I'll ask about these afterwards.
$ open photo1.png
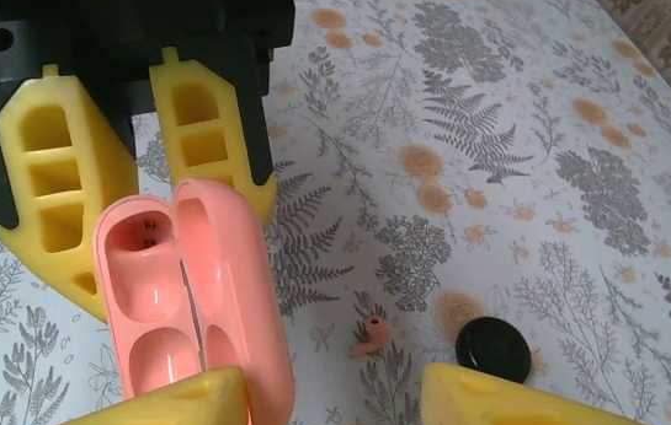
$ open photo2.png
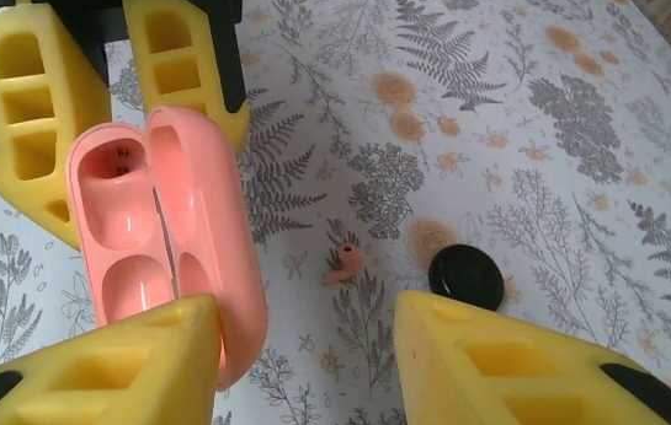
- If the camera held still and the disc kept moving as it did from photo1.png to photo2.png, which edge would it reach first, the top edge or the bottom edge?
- the top edge
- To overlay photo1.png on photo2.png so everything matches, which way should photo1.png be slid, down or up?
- up
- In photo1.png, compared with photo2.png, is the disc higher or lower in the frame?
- lower
